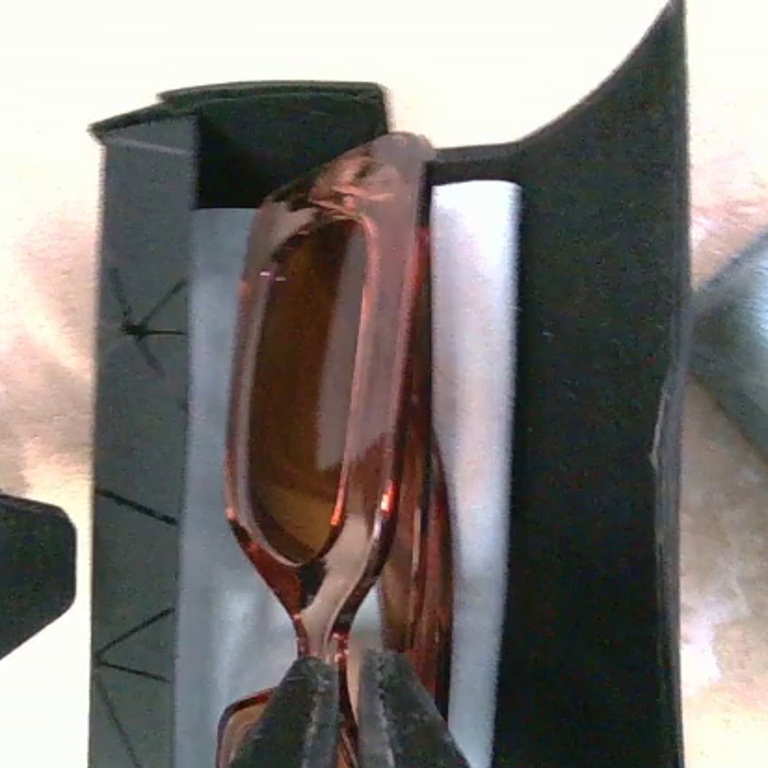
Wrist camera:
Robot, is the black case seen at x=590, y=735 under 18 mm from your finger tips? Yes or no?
no

